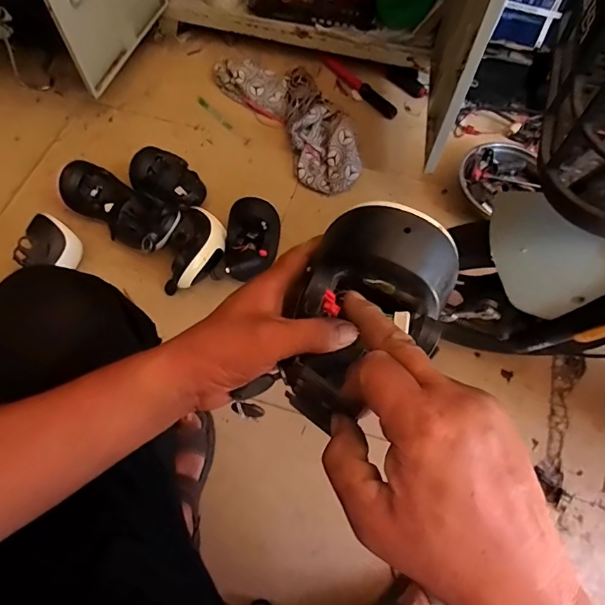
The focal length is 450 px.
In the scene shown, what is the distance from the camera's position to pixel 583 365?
2.830ft

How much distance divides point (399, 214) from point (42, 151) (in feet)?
3.776

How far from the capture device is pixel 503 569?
0.201 metres

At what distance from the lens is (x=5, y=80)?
1166 mm

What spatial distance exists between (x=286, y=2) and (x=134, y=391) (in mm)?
1147

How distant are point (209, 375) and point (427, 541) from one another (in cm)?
16.0

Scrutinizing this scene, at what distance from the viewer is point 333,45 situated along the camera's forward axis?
3.800ft

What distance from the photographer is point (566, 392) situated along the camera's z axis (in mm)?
844

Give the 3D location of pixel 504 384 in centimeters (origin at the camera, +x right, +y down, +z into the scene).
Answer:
(37.8, 15.4, 84.5)

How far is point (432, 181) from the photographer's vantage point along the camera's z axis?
1.023 m

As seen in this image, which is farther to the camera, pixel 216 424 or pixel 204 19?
pixel 204 19

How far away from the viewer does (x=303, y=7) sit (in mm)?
1119

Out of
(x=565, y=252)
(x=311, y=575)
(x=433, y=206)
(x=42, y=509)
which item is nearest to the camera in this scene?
(x=42, y=509)

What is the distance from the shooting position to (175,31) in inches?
49.85

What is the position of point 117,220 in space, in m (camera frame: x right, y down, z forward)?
(-0.359, -0.159, 0.877)

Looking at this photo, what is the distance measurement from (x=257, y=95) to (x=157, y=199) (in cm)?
42.8

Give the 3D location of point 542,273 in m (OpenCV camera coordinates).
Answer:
(0.303, -0.037, 0.571)

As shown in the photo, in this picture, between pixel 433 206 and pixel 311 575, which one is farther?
pixel 433 206

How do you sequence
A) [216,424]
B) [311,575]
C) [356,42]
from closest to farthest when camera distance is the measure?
[311,575], [216,424], [356,42]

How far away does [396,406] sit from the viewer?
0.725 ft

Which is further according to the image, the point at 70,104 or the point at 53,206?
the point at 70,104

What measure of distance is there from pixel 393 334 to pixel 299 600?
2.003ft

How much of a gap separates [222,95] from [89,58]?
30.7 centimetres
